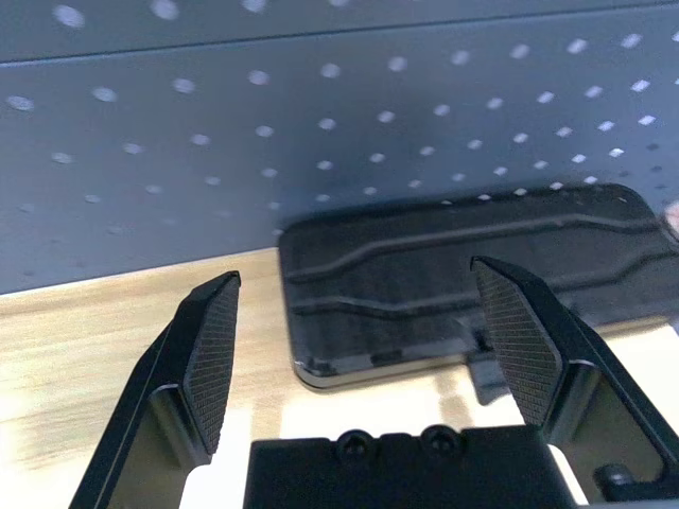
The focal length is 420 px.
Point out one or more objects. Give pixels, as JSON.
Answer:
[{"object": "flat box", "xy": [467, 276]}]

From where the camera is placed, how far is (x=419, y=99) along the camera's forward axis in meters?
0.269

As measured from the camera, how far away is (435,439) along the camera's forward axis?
0.065 metres
